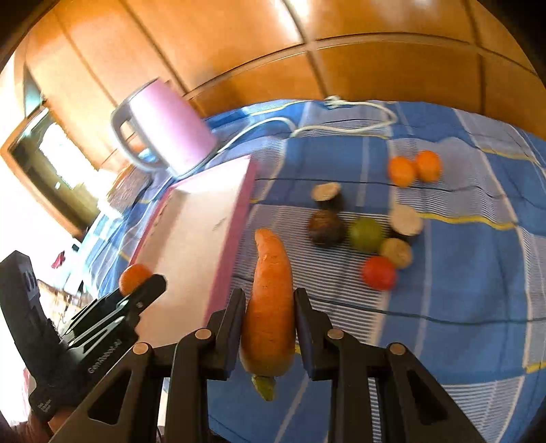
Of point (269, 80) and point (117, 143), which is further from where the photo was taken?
point (269, 80)

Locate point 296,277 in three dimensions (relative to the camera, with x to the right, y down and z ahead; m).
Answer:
(0.026, 0.038, 0.195)

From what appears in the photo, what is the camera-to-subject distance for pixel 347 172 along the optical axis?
0.253 meters

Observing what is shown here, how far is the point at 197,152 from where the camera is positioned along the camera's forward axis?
0.414 m

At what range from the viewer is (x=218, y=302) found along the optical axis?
0.188m

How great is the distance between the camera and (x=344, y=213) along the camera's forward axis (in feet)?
0.722

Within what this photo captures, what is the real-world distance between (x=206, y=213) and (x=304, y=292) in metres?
0.242

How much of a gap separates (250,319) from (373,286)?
0.109 meters

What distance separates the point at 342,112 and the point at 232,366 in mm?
427

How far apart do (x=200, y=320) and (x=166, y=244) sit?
165 mm

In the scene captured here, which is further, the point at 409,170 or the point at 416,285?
the point at 409,170

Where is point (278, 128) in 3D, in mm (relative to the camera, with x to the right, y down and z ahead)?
(22, -233, 404)

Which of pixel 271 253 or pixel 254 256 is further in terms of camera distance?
pixel 254 256

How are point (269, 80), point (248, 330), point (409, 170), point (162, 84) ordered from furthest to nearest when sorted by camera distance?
1. point (269, 80)
2. point (162, 84)
3. point (409, 170)
4. point (248, 330)

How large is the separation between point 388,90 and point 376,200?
319 mm

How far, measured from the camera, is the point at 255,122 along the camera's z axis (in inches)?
18.40

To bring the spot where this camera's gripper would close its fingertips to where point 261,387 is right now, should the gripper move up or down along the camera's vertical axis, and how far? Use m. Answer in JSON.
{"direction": "down", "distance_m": 0.038}

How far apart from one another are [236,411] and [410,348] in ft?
0.496

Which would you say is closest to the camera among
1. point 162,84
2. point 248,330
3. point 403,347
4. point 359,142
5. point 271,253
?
point 403,347

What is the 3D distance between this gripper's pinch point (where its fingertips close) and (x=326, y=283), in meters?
0.072

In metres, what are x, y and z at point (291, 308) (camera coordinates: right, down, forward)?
(0.012, 0.037, 0.104)

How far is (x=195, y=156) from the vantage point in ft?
1.368

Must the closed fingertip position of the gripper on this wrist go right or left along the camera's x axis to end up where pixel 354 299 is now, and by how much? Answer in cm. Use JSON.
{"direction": "right", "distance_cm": 7.1}

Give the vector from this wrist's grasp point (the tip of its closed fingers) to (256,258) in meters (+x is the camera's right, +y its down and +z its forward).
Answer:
(-0.014, -0.013, 0.097)

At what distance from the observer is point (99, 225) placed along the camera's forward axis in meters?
0.681

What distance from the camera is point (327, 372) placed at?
0.063 metres

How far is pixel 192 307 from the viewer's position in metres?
0.215
